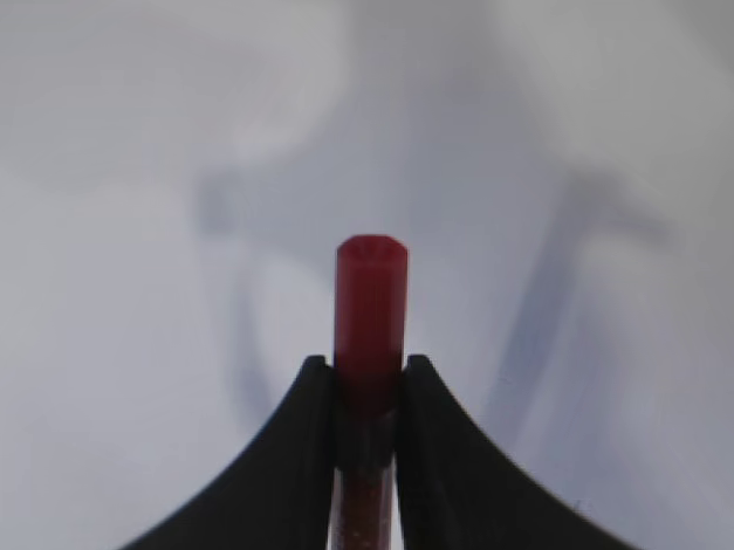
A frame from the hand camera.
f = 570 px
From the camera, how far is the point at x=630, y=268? 213 millimetres
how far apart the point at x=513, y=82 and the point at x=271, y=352 134 millimetres
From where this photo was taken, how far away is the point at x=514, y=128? 207 millimetres
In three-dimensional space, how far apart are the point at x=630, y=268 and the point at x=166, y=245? 173 millimetres
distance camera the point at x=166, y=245 218 millimetres
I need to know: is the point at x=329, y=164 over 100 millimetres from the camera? yes
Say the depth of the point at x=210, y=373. 222 millimetres
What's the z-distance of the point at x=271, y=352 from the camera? 221 millimetres
